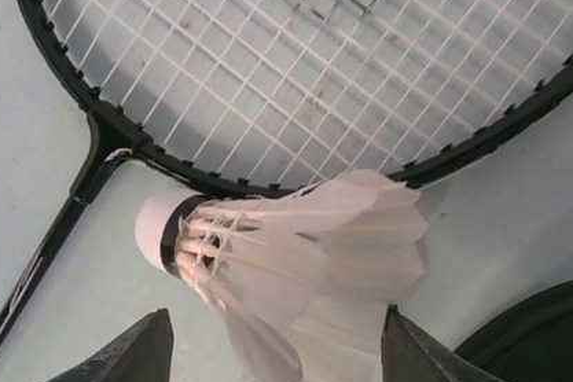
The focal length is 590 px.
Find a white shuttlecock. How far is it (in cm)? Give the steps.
Pixel: (298, 263)
Edges: (227, 327), (388, 180)
Span in pixels = √((388 - 227)² + (327 - 180)²) = 218 px
Actual span ≈ 5.2 cm
Distance = focal length × actual span / span in pixels = 590 × 5.2 / 218 = 14.1 cm
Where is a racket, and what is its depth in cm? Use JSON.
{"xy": [278, 57], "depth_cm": 17.4}
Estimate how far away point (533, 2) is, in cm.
15.3
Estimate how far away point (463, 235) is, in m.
0.17
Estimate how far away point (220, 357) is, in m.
0.20
